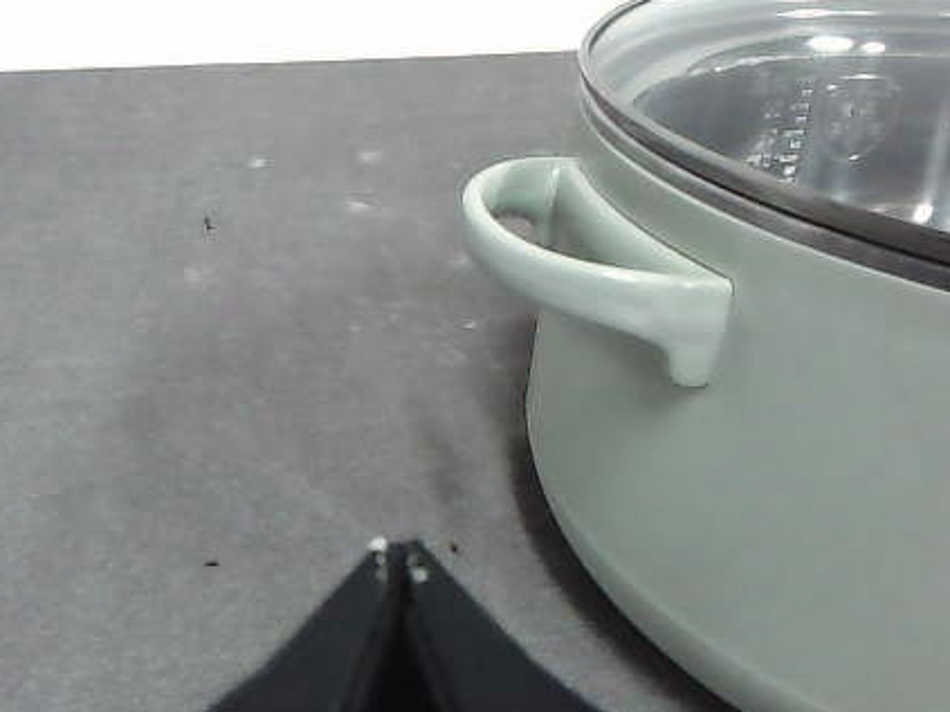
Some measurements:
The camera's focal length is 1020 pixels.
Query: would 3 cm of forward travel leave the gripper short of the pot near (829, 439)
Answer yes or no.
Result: Yes
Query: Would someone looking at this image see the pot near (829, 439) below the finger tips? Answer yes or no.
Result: No
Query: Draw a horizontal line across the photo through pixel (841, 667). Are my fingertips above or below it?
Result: Above
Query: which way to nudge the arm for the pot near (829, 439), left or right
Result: Right
